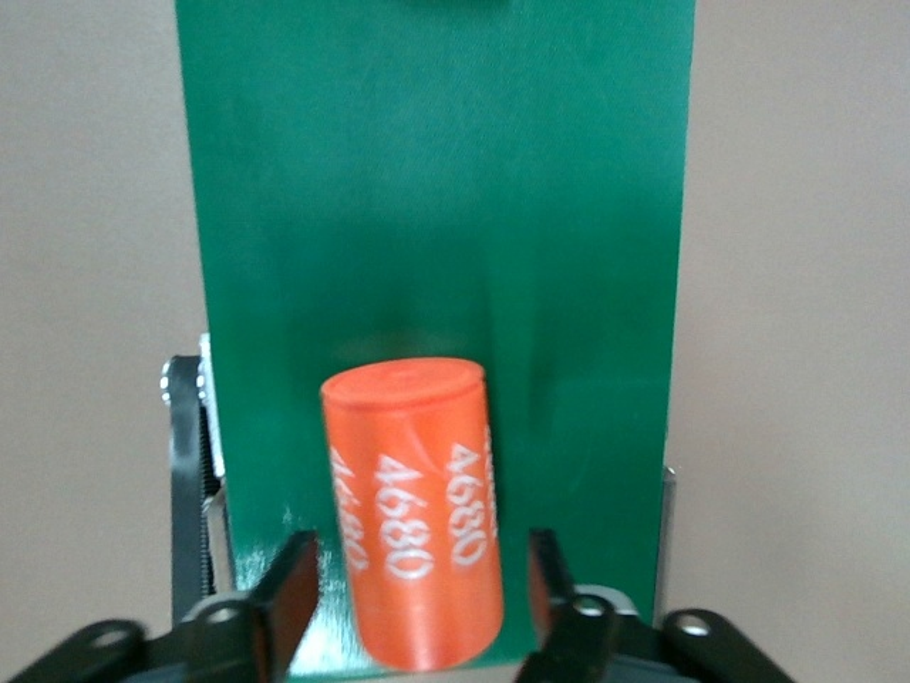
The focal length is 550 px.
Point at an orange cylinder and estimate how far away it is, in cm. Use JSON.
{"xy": [405, 420], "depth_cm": 13.8}
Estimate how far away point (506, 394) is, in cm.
18.1
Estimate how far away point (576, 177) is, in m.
0.166
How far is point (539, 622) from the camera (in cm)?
13.3
